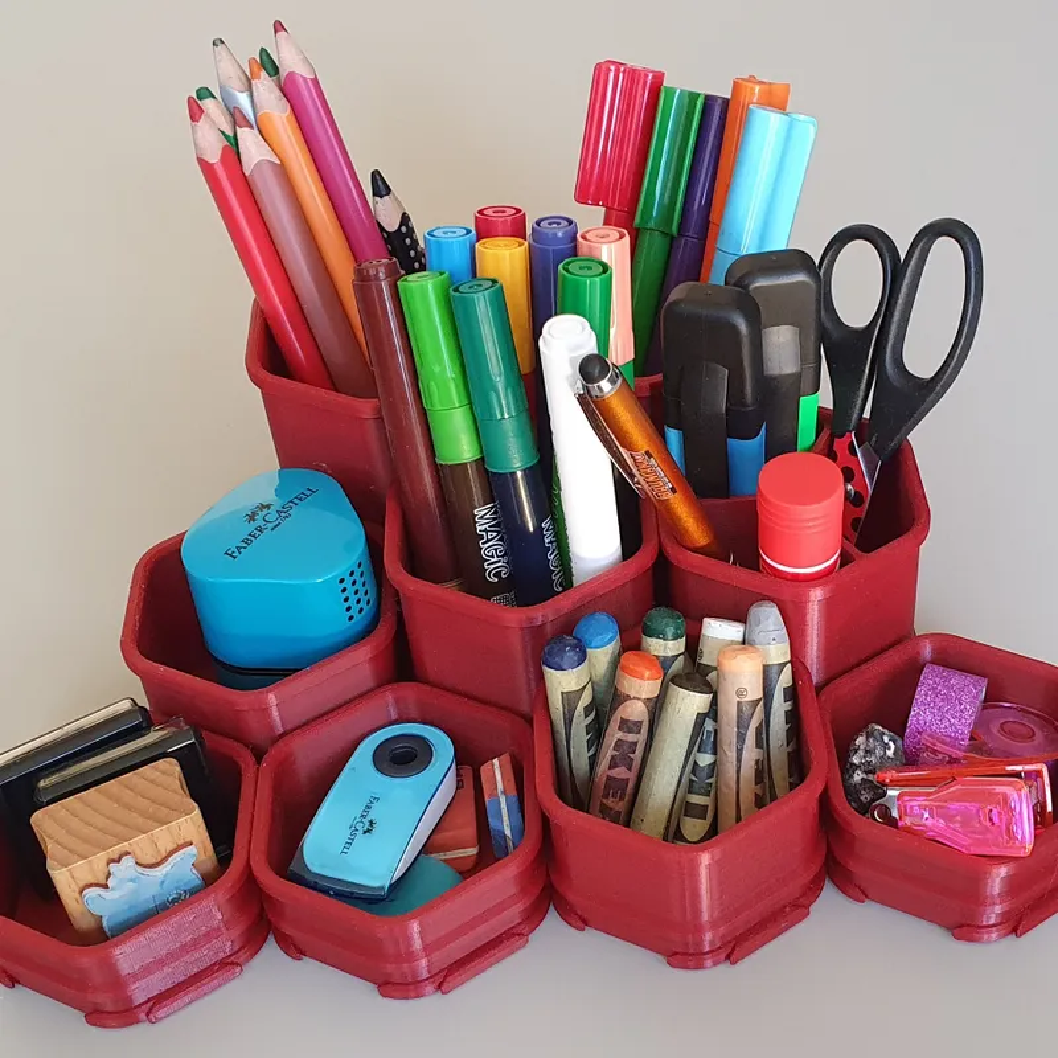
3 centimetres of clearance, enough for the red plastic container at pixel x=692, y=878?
no
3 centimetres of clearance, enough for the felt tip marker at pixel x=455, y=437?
yes
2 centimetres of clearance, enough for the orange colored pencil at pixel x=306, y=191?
yes
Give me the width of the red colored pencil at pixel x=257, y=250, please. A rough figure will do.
1 centimetre
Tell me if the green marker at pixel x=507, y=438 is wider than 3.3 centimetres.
no
